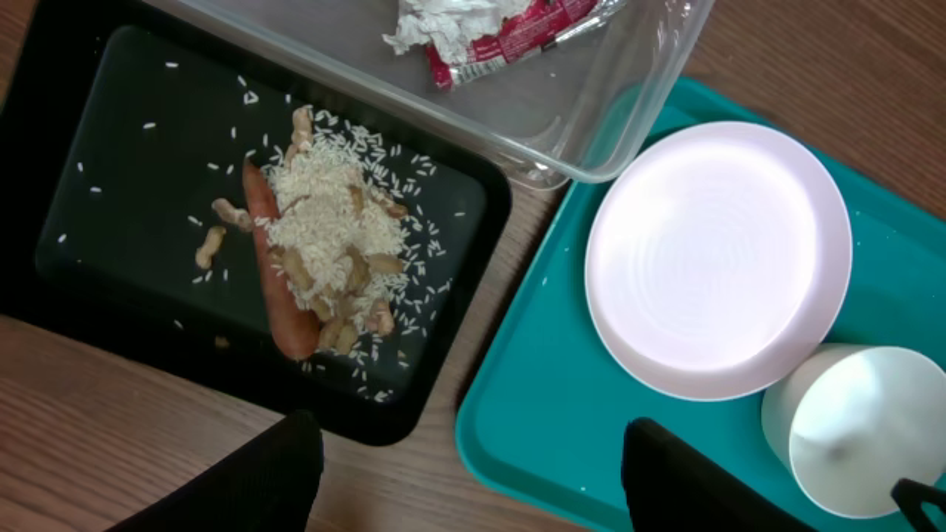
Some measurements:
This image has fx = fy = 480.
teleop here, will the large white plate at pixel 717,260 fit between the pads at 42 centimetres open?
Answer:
yes
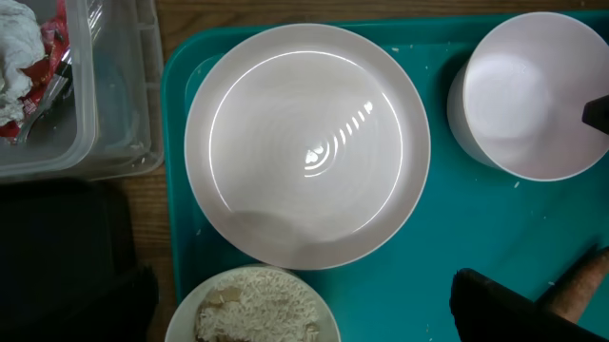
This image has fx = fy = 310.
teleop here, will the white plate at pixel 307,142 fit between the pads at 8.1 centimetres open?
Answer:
no
